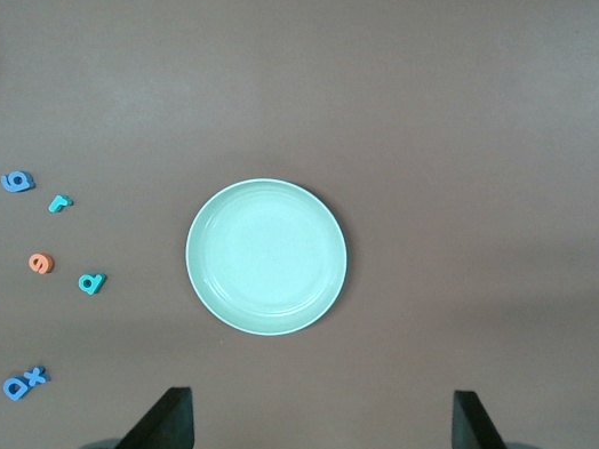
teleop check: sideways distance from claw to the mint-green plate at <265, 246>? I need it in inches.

left by 3.9 in

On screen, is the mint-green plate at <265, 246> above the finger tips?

yes

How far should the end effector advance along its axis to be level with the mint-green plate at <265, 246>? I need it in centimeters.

roughly 40.4 cm

